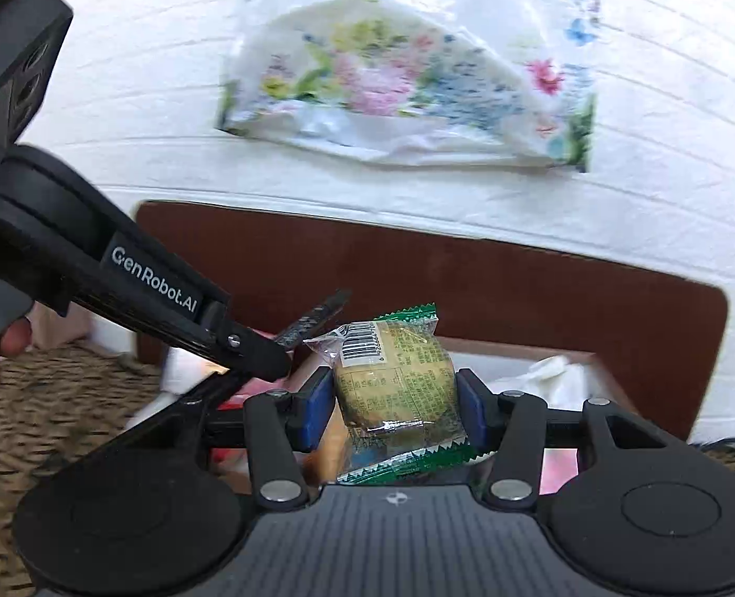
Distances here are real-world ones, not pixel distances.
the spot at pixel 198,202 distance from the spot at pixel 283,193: 128 millimetres
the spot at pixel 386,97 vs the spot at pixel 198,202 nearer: the spot at pixel 386,97
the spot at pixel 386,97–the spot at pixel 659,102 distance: 362 millimetres
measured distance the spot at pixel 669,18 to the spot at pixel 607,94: 196 millimetres
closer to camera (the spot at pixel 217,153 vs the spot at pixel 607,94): the spot at pixel 607,94
